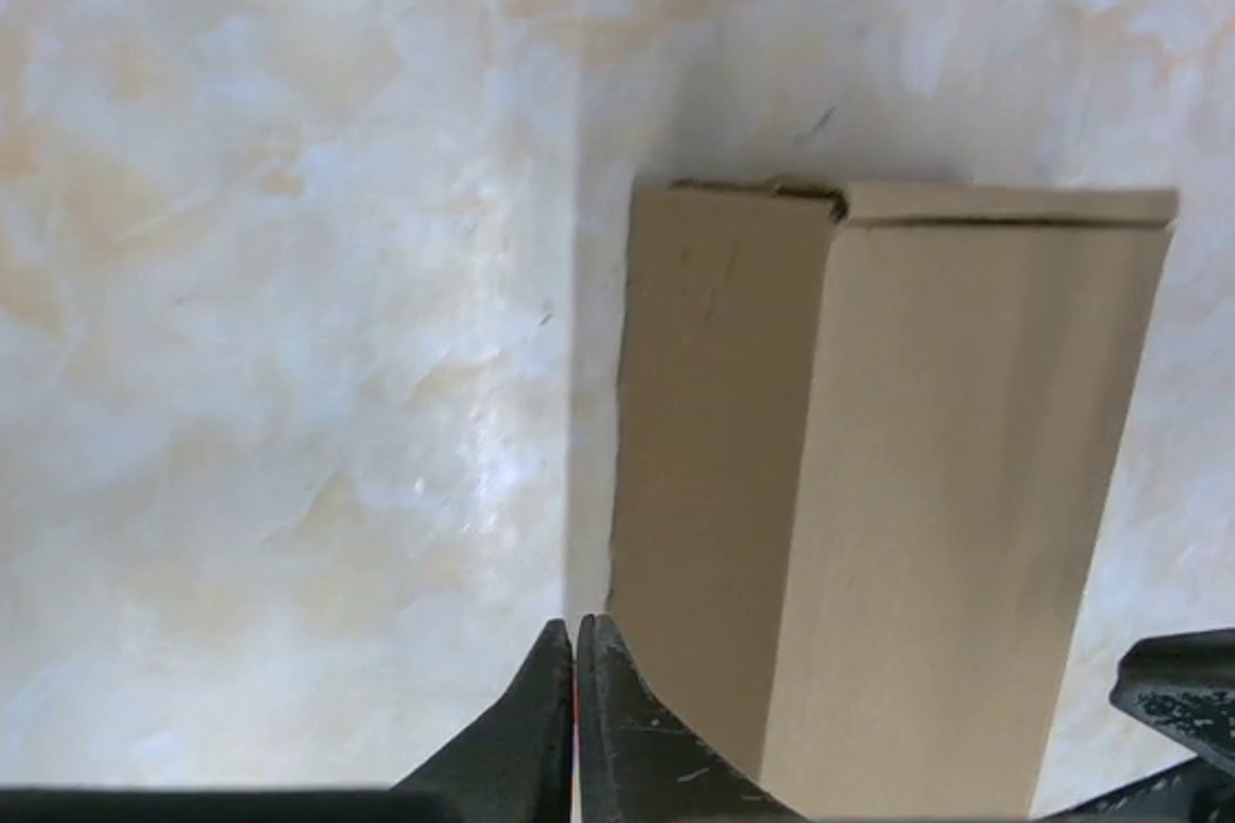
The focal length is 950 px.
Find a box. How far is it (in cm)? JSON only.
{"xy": [886, 328], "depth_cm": 16.5}
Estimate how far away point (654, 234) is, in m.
0.19
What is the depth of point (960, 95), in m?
0.22
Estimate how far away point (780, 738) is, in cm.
18.7
